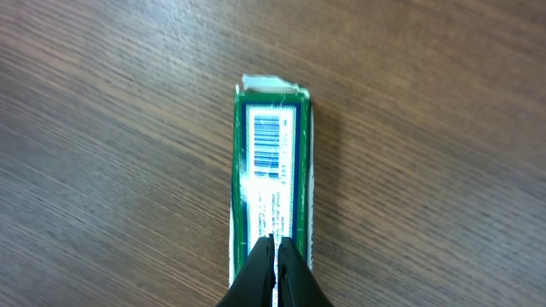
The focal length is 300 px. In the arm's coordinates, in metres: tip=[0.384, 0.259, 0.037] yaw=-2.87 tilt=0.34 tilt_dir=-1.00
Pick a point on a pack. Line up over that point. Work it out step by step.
Pack: at (270, 198)
Where the gripper would land: (279, 232)
Offset right in the image ≈ -0.003 m
Offset up in the image ≈ 0.012 m
Image right, in the arm's axes = (cos(yaw), sin(yaw)) = (cos(-2.87), sin(-2.87)) = (-0.963, -0.268)
Image up, in the arm's axes = (-sin(yaw), cos(yaw)) = (0.268, -0.963)
Move = offset right × image right + offset up × image up = -0.003 × (-0.963, -0.268) + 0.012 × (0.268, -0.963) = (0.006, -0.011) m
Target = tip + move = (0.384, 0.259) + (0.006, -0.011) = (0.390, 0.248) m
Length of the move = √(0.006² + (-0.011)²) = 0.013 m
Already lined up (within 0.02 m)? 0.013 < 0.02, so yes
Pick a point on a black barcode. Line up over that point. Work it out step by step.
Black barcode: at (267, 143)
Where the gripper would land: (279, 232)
Offset right in the image ≈ -0.004 m
Offset up in the image ≈ 0.033 m
Image right, in the arm's axes = (cos(yaw), sin(yaw)) = (cos(-2.87), sin(-2.87)) = (-0.963, -0.268)
Image up, in the arm's axes = (-sin(yaw), cos(yaw)) = (0.268, -0.963)
Move = offset right × image right + offset up × image up = -0.004 × (-0.963, -0.268) + 0.033 × (0.268, -0.963) = (0.013, -0.031) m
Target = tip + move = (0.384, 0.259) + (0.013, -0.031) = (0.397, 0.228) m
Length of the move = √(0.013² + (-0.031)²) = 0.034 m
Already lined up (within 0.02 m)? 0.034 ≥ 0.02, so no
